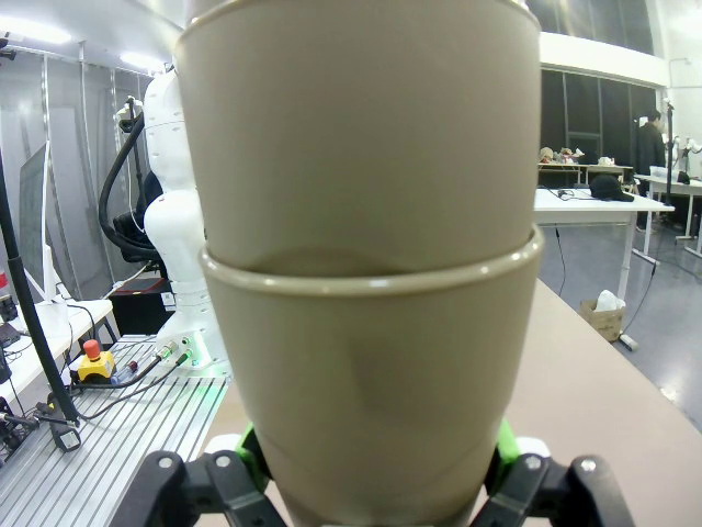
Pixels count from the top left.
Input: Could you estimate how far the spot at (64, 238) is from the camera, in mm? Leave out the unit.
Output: 3264
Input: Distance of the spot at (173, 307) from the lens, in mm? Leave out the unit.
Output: 2211
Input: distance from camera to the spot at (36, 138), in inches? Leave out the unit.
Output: 105.6
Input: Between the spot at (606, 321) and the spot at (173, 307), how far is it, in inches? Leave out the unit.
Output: 106.3
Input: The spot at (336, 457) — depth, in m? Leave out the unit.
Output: 0.074
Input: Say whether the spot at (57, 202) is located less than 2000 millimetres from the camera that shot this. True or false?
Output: False
